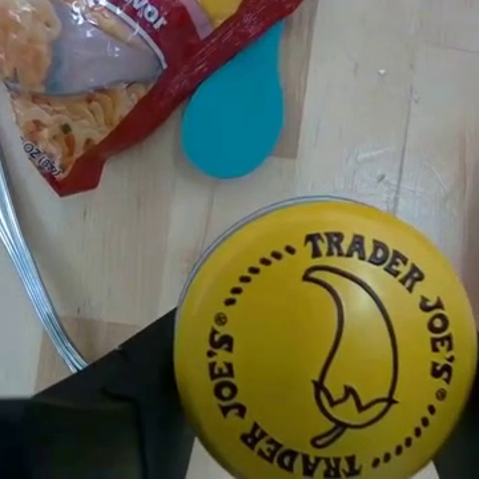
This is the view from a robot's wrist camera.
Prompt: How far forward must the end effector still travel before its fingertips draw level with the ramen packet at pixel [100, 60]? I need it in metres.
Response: Around 0.045 m forward.

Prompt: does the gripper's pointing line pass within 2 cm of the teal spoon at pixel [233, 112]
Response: nope

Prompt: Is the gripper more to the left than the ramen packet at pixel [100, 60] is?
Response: nope

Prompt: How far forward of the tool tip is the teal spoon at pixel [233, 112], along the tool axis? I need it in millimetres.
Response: 74 mm from the fingertips.

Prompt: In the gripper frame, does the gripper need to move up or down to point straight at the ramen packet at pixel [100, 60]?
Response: You'd move up.

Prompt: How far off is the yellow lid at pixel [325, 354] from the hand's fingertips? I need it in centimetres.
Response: 4.3 cm, roughly.

